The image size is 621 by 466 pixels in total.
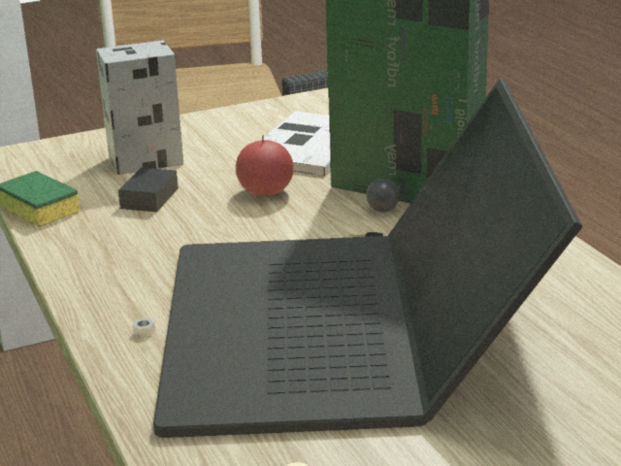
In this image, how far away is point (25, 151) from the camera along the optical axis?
5.389 feet

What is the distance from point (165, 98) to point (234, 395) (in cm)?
57.5

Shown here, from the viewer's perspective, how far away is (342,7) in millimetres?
1389

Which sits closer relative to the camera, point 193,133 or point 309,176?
point 309,176

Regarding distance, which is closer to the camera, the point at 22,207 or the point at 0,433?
the point at 22,207

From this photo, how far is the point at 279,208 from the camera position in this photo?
145.2 cm

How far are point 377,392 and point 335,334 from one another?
0.350 feet

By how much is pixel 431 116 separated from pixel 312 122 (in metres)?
0.313

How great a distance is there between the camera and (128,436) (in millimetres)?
1042

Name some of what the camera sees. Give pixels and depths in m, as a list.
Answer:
- laptop [367, 299]: 1.218 m
- ball [382, 195]: 1.408 m

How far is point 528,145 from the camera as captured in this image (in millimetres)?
1115

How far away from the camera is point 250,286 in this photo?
125.2 cm

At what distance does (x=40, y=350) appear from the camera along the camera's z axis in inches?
110.33

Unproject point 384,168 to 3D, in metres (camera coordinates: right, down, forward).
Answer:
(0.090, -0.078, 1.450)

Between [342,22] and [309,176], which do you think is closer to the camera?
[342,22]

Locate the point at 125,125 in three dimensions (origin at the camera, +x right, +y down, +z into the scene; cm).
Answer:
(-23.7, -13.7, 153.4)

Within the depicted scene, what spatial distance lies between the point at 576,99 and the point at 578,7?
3.846 ft

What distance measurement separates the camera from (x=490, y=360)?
113.2cm
